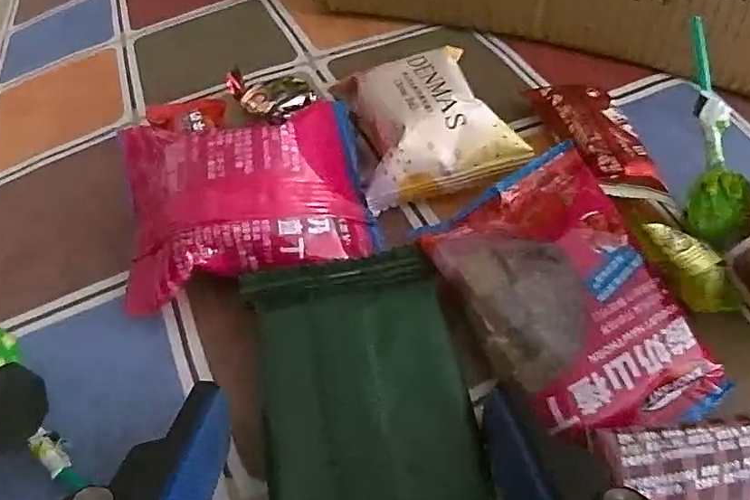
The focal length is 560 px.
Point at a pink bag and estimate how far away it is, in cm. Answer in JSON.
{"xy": [241, 198], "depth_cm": 13.5}
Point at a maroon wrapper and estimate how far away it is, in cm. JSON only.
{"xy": [747, 470], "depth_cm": 9.4}
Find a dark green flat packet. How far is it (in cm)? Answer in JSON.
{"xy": [372, 452], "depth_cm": 11.1}
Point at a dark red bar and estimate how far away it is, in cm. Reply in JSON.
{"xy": [602, 135], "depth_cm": 15.8}
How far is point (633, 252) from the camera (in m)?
0.129
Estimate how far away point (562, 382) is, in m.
0.113
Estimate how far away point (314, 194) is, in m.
0.141
